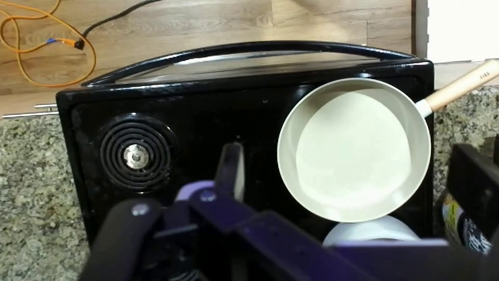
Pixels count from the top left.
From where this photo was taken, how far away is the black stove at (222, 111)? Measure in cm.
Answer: 76.8 cm.
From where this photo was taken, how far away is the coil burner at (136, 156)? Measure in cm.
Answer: 78.5 cm.
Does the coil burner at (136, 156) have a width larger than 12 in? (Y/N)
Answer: N.
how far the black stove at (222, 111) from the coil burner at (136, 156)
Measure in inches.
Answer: 7.9 in.
